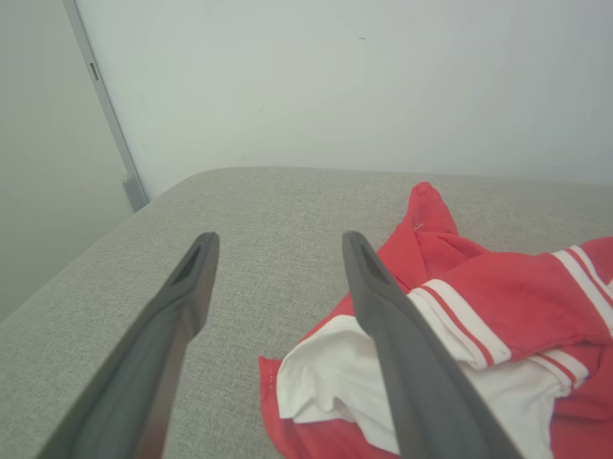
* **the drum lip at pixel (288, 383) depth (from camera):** Not found.
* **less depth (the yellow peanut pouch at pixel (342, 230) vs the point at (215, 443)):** Not in the image.
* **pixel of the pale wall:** (364, 83)
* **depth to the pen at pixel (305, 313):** No pen in view.
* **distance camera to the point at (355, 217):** 0.338 m.
